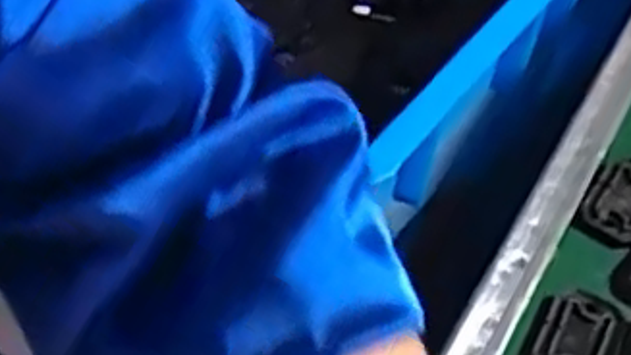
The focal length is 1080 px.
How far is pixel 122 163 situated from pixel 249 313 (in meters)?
0.052

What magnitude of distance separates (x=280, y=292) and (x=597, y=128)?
238 millimetres

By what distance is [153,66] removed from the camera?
0.288 meters

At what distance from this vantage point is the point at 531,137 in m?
0.733

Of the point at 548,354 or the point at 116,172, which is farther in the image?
the point at 548,354

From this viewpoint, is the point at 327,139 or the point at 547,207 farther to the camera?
the point at 547,207

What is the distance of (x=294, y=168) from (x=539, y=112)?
434mm

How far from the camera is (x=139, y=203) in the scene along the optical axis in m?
0.284

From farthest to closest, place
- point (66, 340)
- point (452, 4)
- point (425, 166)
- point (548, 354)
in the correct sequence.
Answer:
point (452, 4), point (425, 166), point (548, 354), point (66, 340)

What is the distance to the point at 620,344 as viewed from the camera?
40.7 cm

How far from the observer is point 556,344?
15.92 inches

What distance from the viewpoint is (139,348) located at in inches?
11.87

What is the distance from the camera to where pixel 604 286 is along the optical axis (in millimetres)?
427

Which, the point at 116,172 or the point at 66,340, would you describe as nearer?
the point at 116,172

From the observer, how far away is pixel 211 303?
291 mm

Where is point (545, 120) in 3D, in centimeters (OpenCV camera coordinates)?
(15.1, -3.8, 72.6)

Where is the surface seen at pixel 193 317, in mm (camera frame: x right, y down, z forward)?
(-33, 38, 292)

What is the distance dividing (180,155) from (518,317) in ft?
0.581

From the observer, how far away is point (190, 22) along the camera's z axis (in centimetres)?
29.5

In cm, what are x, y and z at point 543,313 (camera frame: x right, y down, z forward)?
(8.5, 5.1, 41.5)

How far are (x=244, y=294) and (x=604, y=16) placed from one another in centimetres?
46.4

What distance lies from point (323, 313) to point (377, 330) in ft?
0.052

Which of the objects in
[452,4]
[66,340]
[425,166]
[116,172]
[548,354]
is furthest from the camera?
[452,4]
